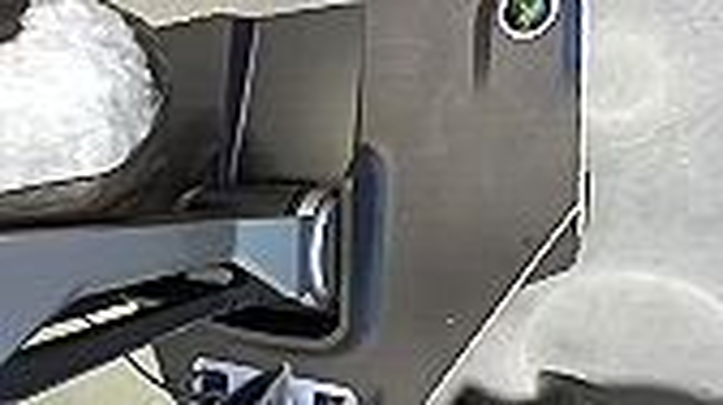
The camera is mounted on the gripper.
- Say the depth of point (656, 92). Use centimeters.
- About 59 centimeters.
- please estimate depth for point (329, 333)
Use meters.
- Around 0.41 meters.
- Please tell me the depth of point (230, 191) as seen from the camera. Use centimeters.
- About 43 centimeters from the camera.
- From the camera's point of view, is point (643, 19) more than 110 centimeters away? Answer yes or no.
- no
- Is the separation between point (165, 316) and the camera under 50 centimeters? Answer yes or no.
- yes
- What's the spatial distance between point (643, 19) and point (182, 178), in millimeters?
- Best guess: 709 millimeters.
